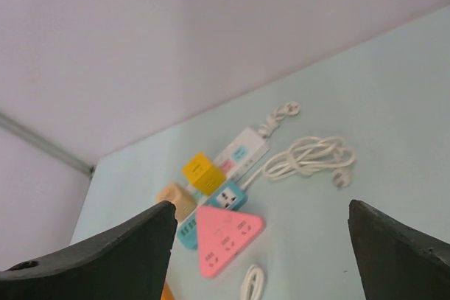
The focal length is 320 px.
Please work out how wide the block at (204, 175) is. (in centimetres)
roughly 8.0 centimeters
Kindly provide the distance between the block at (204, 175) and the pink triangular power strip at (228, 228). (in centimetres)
roughly 12.2 centimeters
